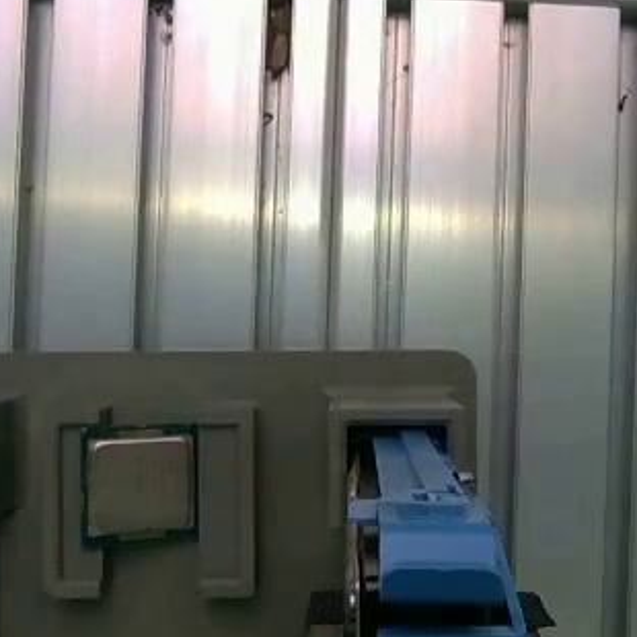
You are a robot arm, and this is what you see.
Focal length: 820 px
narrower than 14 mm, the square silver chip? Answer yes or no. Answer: no
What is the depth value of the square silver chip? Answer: 253 mm
